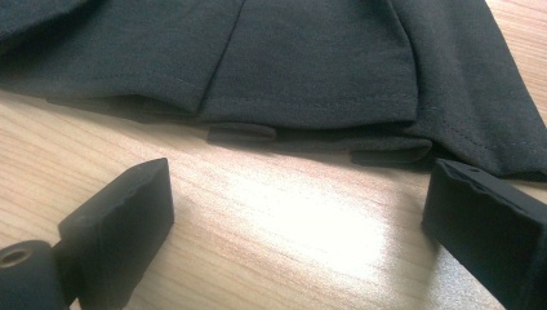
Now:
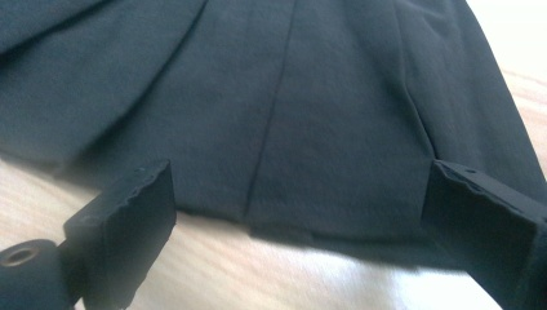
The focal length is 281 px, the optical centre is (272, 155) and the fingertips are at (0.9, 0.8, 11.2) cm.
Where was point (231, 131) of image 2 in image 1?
[190, 32]
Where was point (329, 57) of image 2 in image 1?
out of view
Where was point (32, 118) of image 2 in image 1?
out of view
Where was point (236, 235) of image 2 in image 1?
[192, 141]
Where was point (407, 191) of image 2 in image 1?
[381, 81]
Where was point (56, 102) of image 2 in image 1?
out of view
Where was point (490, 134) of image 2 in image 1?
[469, 42]
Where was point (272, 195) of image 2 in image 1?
[233, 92]
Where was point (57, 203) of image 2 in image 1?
out of view
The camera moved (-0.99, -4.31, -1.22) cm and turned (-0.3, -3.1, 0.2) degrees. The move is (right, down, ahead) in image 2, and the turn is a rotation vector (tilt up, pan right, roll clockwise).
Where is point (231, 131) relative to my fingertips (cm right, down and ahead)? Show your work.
In image 1: (190, 32)
Lens distortion: small
Corrected for the turn = (190, 32) rotated by (0.3, 3.1, -0.2) degrees = (206, 32)
Parallax in y = 32 - 131 = -99 px
Pixels from centre = 32 - 155 = -123 px
Depth = (focal length * move down - pixels from centre * move ahead) / parallax = (281 * (-4.31) - (-123) * (-1.22)) / (-99) = (-1211.11 - 150.06) / (-99) = -1361.17 / (-99) = 13.7 cm
Right of the camera = (x - centre x) * depth / focal length = (231 - 272) * 13.7 / 281 = -2.0 cm
Down from the camera = (y - centre y) * depth / focal length = (131 - 155) * 13.7 / 281 = -1.2 cm
From the fingertips = (right, down, depth) - fingertips = (-2.0, -1.2, 13.7) - (0.9, 0.8, 11.2) = (-2.9, -2.0, 2.5) cm
Is that point where the fingertips would close? no
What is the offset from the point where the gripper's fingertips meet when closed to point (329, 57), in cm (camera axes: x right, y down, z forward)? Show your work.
In image 1: out of view, so can't triangulate
Depth by eye: about 16.6 cm
Right of the camera = (x - centre x) * depth / focal length = (329 - 272) * 16.6 / 281 = 3.4 cm
Down from the camera = (y - centre y) * depth / focal length = (57 - 155) * 16.6 / 281 = -5.8 cm
From the fingertips = (right, down, depth) - fingertips = (3.4, -5.8, 16.6) - (0.9, 0.8, 11.2) = (2.5, -6.6, 5.4) cm
Is that point where the fingertips would close? no
